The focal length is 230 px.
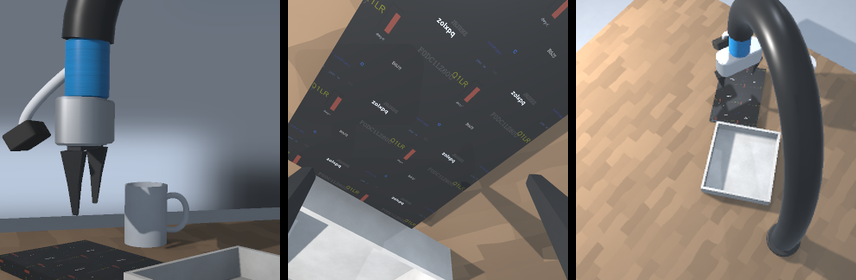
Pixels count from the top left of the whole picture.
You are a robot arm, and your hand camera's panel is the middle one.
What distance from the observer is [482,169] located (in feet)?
0.65

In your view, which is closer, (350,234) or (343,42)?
(343,42)

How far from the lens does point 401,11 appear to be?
0.13m

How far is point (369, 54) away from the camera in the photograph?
0.15 metres

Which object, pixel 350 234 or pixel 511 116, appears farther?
pixel 350 234

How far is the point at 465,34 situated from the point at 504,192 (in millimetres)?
158

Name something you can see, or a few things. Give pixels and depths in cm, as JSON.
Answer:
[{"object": "tray", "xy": [349, 255], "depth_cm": 29.4}, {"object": "book", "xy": [441, 95], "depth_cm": 16.1}]

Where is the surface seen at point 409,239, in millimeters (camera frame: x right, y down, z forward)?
(-20, 107, 251)

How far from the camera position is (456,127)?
0.573 feet

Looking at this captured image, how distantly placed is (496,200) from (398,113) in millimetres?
142

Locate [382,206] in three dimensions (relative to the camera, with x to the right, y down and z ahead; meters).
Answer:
(-0.044, 0.063, 0.222)

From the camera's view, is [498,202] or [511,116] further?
[498,202]

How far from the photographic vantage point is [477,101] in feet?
0.54

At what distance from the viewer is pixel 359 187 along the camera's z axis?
0.21 m

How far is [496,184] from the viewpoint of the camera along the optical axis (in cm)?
23.0

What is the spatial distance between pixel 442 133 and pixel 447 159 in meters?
0.03

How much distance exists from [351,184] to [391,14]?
0.14 metres

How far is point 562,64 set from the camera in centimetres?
15.0
